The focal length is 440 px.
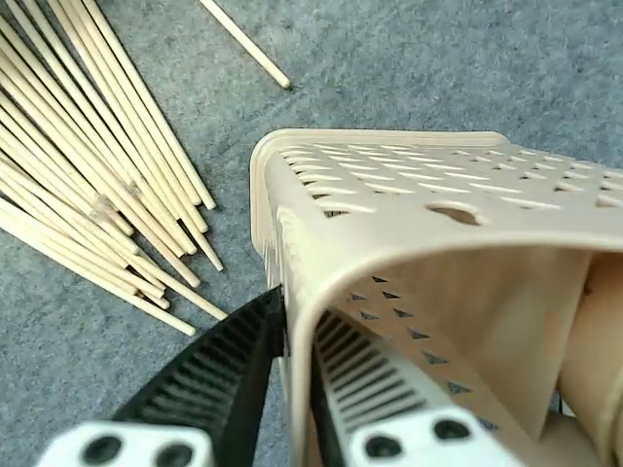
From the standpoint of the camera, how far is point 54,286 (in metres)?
0.281

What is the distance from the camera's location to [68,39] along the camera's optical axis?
26.5cm

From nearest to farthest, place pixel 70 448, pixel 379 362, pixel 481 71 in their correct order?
1. pixel 70 448
2. pixel 379 362
3. pixel 481 71

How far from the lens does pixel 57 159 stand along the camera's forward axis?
27.1 cm

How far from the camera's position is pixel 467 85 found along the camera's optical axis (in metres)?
0.258

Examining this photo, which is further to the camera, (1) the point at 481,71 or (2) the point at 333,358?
(1) the point at 481,71

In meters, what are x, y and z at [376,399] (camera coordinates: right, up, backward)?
(0.013, -0.033, -0.087)

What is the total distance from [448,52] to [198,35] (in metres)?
0.147

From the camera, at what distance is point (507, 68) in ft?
0.839

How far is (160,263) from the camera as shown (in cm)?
27.7

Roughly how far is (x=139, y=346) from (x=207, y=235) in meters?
0.086

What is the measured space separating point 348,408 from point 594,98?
25.7cm

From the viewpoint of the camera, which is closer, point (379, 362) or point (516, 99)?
point (379, 362)

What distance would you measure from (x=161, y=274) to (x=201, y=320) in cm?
3.8

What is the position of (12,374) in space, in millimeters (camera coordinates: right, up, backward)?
(-197, -93, -289)

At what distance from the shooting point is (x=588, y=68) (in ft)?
0.833

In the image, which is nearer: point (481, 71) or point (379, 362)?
point (379, 362)

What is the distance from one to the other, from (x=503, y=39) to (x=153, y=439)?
270 mm

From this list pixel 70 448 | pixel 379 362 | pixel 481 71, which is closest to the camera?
pixel 70 448

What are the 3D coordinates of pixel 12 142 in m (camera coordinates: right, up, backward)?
(-0.184, 0.055, -0.271)

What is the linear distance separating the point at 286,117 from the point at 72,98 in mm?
132

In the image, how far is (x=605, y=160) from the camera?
0.849ft

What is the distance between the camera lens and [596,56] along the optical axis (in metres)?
0.253
